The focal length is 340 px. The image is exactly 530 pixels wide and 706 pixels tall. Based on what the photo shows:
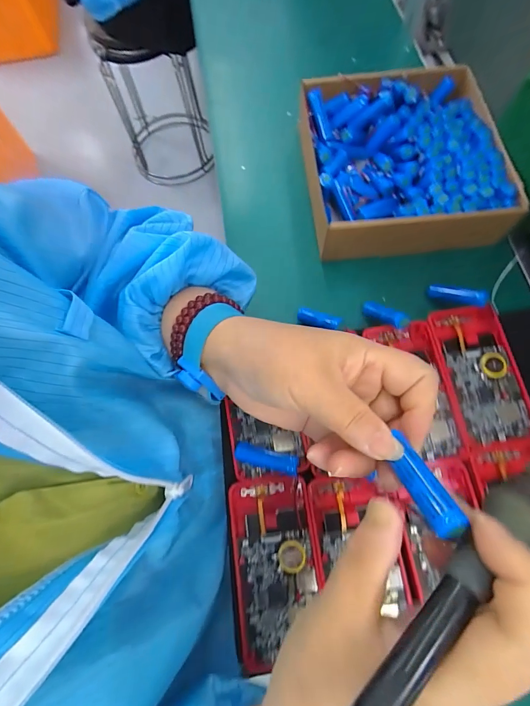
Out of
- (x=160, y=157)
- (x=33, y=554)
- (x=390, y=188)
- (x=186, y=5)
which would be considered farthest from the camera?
(x=160, y=157)

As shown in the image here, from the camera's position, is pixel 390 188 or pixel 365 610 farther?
pixel 390 188

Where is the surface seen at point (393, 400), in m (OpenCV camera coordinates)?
(0.072, 0.027, 0.189)

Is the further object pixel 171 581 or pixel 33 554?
pixel 171 581

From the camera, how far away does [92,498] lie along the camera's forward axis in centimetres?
18.7

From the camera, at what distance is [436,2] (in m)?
0.444

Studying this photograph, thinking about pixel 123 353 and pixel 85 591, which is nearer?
pixel 85 591

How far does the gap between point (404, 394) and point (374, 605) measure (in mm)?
95

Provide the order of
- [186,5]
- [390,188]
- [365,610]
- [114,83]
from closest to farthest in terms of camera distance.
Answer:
[365,610], [390,188], [186,5], [114,83]

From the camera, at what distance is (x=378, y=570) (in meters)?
0.139

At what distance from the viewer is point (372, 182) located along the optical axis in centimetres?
36.5

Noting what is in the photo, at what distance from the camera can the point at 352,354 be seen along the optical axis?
0.178 meters

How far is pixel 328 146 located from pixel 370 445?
34.5cm

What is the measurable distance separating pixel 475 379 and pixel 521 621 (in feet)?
0.727

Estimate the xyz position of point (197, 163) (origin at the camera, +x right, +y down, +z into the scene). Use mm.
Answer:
(-289, -805, 1447)

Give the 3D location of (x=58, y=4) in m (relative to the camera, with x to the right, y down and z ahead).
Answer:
(-0.985, -1.660, 1.626)

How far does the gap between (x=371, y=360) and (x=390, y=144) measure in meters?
0.318

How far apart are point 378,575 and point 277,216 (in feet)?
5.704

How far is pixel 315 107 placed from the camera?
0.375m

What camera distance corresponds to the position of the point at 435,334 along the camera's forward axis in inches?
12.30

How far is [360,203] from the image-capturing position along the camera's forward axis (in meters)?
0.370

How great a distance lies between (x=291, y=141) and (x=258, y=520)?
144.5 cm

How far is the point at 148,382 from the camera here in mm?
258
